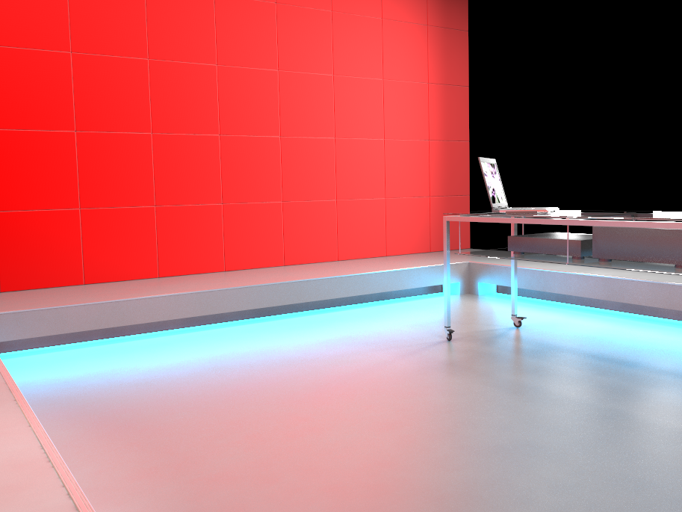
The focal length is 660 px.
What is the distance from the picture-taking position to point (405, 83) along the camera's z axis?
5.70 metres

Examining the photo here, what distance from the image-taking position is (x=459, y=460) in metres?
2.03

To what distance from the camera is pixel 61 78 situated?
13.7 feet

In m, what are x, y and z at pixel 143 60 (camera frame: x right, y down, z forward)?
(-1.34, -1.32, 4.45)

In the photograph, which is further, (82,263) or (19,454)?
(82,263)

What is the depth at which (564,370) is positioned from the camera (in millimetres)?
2988

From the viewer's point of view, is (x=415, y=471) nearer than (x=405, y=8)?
Yes

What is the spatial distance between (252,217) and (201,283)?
89 cm

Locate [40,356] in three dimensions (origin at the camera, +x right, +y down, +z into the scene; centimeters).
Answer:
(-157, 53, 344)

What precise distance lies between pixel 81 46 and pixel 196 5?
868 millimetres

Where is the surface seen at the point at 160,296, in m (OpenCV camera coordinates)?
(-1.04, 0.23, 3.81)

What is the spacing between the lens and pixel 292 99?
510 cm

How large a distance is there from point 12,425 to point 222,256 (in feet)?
10.5

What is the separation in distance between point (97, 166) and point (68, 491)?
11.1 feet

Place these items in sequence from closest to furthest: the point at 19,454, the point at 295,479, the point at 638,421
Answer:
1. the point at 19,454
2. the point at 295,479
3. the point at 638,421

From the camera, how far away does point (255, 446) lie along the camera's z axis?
2.17 meters

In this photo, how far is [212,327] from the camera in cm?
412

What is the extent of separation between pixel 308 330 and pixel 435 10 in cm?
338

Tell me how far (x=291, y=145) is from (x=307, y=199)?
44 cm

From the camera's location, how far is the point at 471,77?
19.9 ft

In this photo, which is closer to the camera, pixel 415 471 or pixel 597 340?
pixel 415 471

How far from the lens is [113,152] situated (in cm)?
438

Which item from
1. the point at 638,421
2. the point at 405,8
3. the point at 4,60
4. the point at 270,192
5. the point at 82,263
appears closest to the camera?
the point at 638,421
